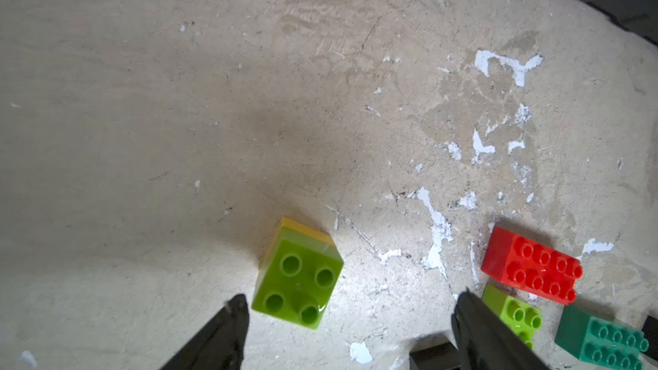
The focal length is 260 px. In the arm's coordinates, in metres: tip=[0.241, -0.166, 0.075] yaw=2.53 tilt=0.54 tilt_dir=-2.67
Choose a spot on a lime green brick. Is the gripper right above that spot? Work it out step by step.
Lime green brick: at (521, 315)
Where the gripper would land: (342, 278)
Error right in the picture ~ 0.121 m
Error up in the picture ~ -0.043 m
Picture right, in the arm's axes = (cos(yaw), sin(yaw)) = (cos(2.53), sin(2.53)) = (-0.819, 0.574)
Picture up, in the arm's axes = (-sin(yaw), cos(yaw)) = (-0.574, -0.819)
Move = error right * picture right + error up * picture up = 0.121 * (-0.819, 0.574) + (-0.043) * (-0.574, -0.819) = (-0.074, 0.105) m
Target = tip + move = (0.241, -0.166) + (-0.074, 0.105) = (0.167, -0.061) m
Distance to move = sqrt((-0.074)**2 + 0.105**2) = 0.128 m
Lined up (within 0.02 m)? 0.128 >= 0.02, so no
